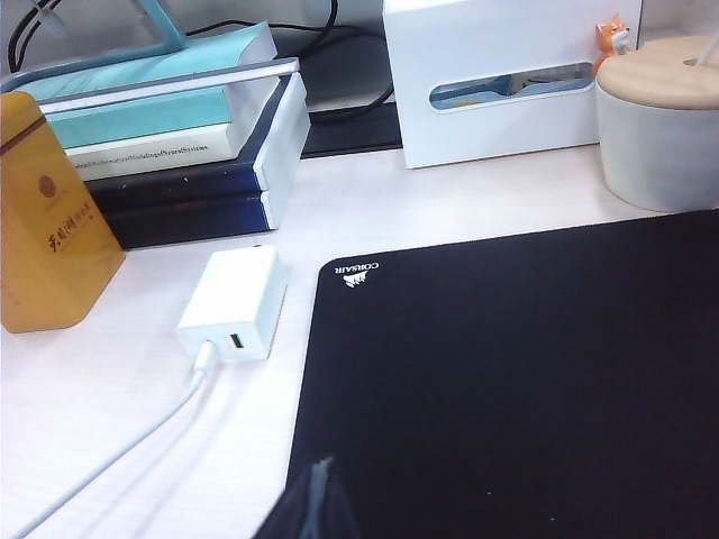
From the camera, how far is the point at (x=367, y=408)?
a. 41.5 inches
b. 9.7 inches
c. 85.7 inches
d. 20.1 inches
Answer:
b
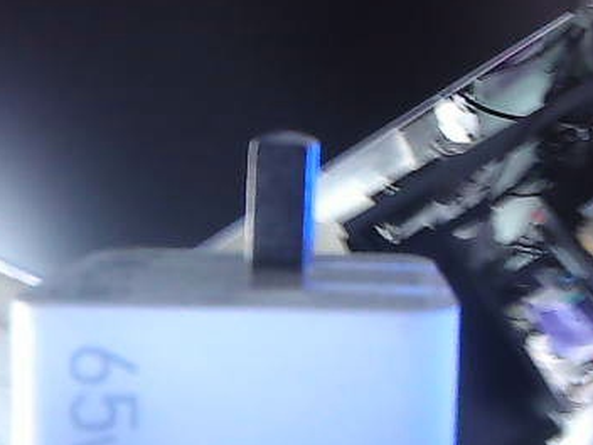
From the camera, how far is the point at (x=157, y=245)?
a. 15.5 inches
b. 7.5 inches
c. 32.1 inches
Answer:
a
